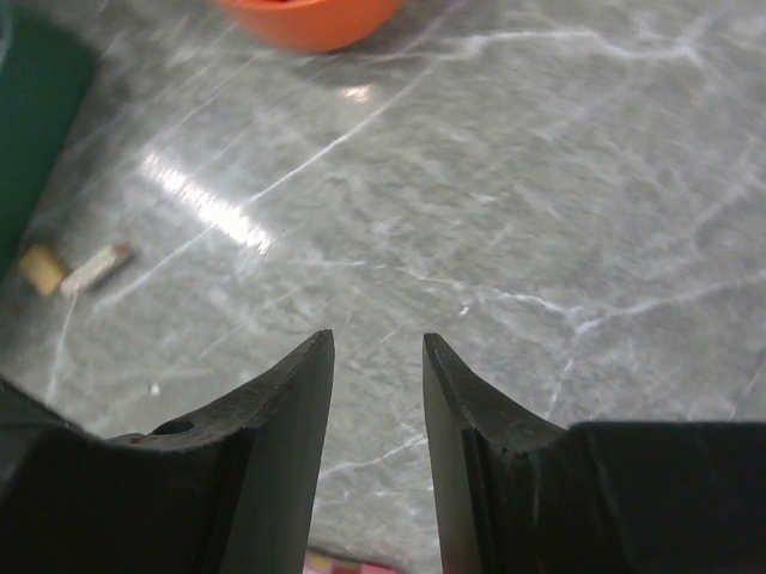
Operator: How far ahead along the tool axis is the beige eraser block located at (41, 266) from the TCP?
A. 6.3 inches B. 10.3 inches
Robot: A.
Operator: In this wrist-cam shot, is the beige eraser block located at (41, 266) on the left or the right side of the fingers?
A. left B. right
Robot: A.
